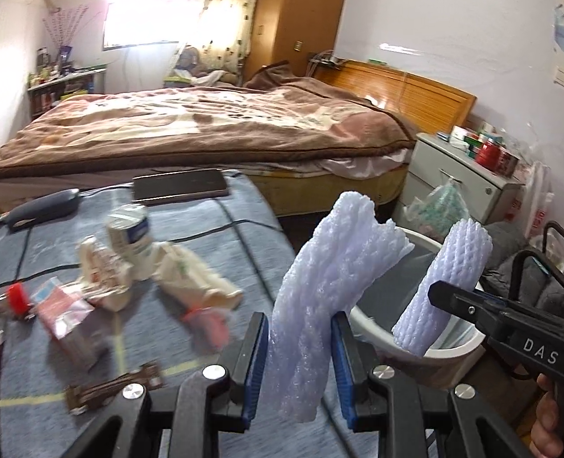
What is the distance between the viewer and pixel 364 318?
255mm

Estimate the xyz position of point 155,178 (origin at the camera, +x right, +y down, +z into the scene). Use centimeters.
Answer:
(-21.1, -8.6, 42.0)

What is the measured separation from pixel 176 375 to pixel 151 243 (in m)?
0.15

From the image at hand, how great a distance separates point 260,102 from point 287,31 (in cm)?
88.7

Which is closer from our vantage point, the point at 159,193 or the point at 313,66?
the point at 159,193

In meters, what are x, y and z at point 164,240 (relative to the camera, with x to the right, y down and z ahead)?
(-0.144, 0.012, 0.314)

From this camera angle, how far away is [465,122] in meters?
1.04

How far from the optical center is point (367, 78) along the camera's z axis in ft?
5.23

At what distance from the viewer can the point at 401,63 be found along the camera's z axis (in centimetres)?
142.2

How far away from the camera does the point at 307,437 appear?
157 mm

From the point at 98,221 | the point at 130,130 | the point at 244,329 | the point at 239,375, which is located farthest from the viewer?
the point at 130,130

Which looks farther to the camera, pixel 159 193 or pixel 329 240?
pixel 159 193

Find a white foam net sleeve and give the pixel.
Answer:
[332, 294]

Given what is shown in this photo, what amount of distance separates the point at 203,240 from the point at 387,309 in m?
0.32

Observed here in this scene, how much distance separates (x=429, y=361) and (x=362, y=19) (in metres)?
2.31

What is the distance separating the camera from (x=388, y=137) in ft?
3.34

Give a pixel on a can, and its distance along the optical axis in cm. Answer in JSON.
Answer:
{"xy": [130, 228], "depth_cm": 23.9}

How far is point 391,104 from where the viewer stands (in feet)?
4.72

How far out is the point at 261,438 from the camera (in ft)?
0.50
